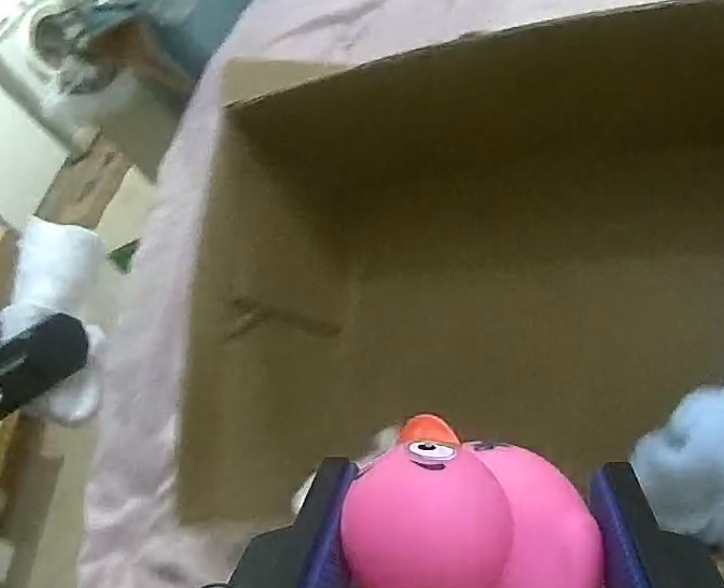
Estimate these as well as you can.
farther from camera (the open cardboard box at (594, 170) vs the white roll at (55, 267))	the open cardboard box
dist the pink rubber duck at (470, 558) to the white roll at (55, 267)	16.4 cm
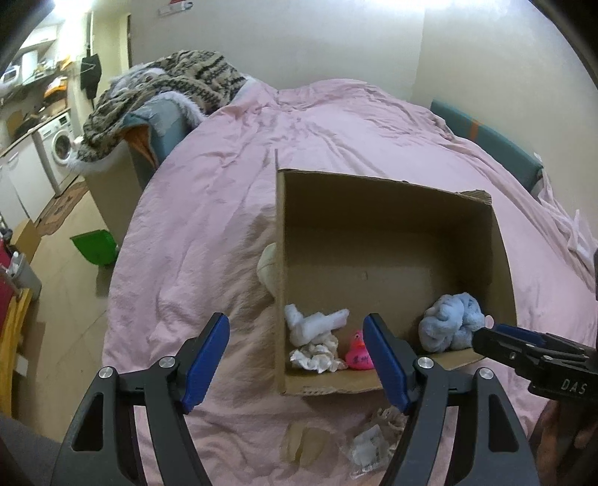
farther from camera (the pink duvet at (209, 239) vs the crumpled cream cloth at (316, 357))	the pink duvet
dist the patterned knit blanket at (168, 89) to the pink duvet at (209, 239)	44.1 cm
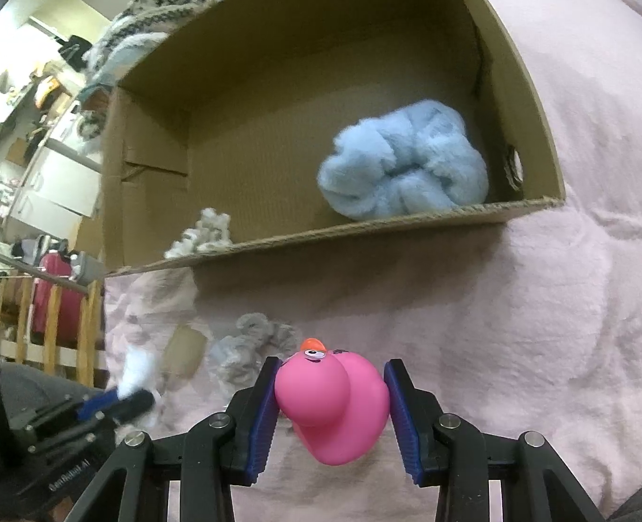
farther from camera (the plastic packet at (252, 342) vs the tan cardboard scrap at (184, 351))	the tan cardboard scrap
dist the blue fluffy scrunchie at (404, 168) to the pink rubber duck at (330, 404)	12.9 cm
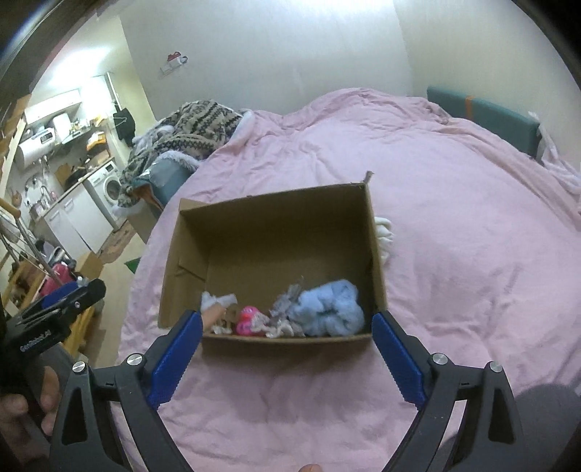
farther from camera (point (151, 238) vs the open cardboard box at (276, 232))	point (151, 238)
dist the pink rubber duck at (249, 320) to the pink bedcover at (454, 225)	41.6 cm
